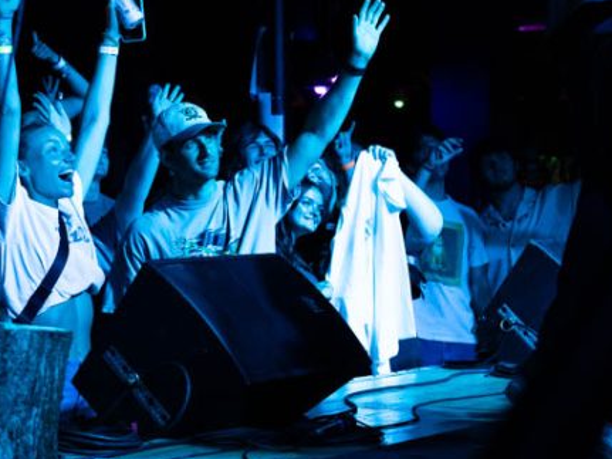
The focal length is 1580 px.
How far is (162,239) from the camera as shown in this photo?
21.3ft

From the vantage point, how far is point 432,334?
317 inches

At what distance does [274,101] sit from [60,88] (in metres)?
1.37

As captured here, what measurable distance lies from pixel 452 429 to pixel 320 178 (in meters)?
2.91

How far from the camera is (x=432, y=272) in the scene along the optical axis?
827 cm

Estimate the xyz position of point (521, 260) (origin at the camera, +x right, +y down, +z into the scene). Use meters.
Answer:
(1.09, 0.16, 8.04)

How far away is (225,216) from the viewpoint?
264 inches

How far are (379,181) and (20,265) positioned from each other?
230 centimetres

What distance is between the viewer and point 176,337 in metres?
4.99

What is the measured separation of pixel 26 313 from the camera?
553 centimetres

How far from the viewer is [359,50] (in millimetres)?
6531

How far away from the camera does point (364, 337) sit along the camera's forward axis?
732 centimetres

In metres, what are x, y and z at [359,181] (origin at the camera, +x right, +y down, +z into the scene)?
(0.25, -0.23, 7.39)

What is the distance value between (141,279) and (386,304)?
2546 millimetres

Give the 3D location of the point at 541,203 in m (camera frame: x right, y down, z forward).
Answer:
(1.39, -0.15, 9.39)

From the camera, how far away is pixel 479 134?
1239 centimetres
